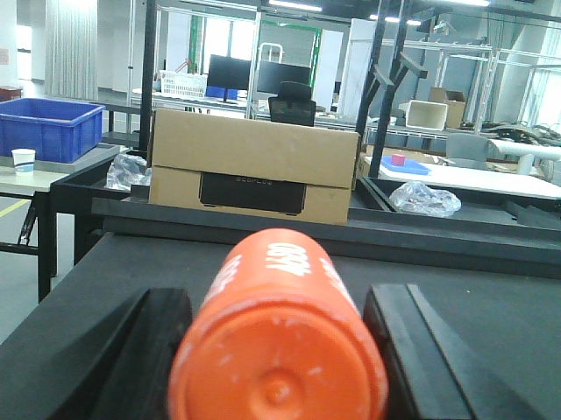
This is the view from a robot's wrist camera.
How far is the cylindrical capacitor at pixel column 278, row 346 from point column 202, row 190? I need it in centimeters. Answer: 90.3
Can you tell how far the cylindrical capacitor at pixel column 278, row 346 is from the camera? I need it in centimeters. Answer: 8.3
depth of point column 202, row 190
I need it in centimeters. Answer: 97.3
Estimate how far from the lens point column 202, row 368 is. I need it in centimeters. Answer: 8.2
Please tell me the depth of point column 273, row 337 as seen from the camera. I need it in centimeters. Answer: 8.3
Who is nearer to the camera, point column 422, row 399 or point column 209, row 170? Answer: point column 422, row 399
Measure the straight-line distance from point column 381, row 245 to point column 202, row 368. I need it in centimeters. Answer: 96.8
